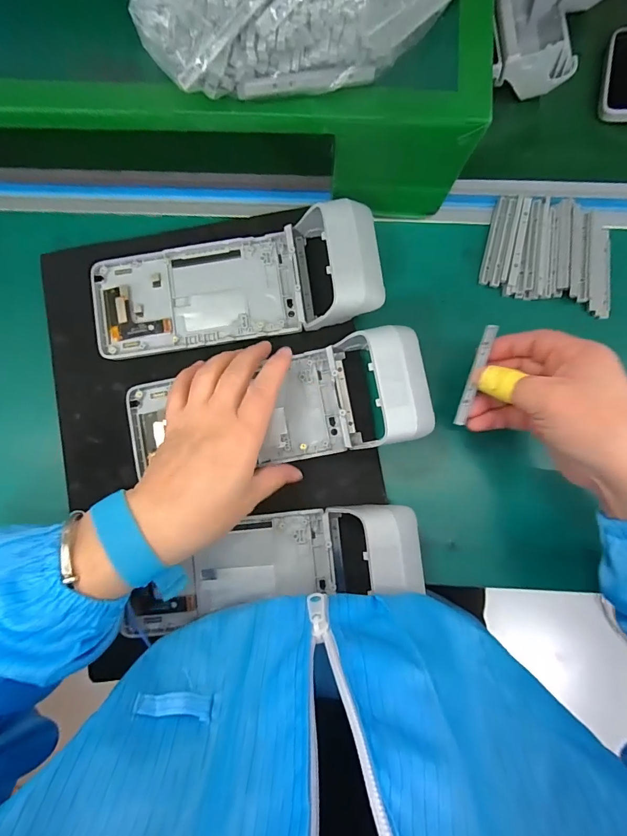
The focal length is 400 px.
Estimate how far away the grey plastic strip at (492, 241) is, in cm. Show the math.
Opposite edges: (504, 196), (481, 285)
True span ≈ 7.6 cm
Apparent span = √((504 − 481)² + (285 − 196)²) = 92 px
Depth = focal length × true span / apparent span = 400 × 7.6 / 92 = 33.0 cm
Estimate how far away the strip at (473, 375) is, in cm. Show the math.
Opposite edges: (493, 324), (458, 426)
True span ≈ 7.6 cm
Apparent span = √((493 − 458)² + (426 − 324)²) = 108 px
Depth = focal length × true span / apparent span = 400 × 7.6 / 108 = 28.1 cm
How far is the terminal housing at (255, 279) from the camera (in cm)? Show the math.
Opposite edges: (95, 330), (379, 253)
True span ≈ 22.1 cm
Apparent span = √((379 − 95)² + (330 − 253)²) = 294 px
Depth = focal length × true span / apparent span = 400 × 22.1 / 294 = 30.1 cm
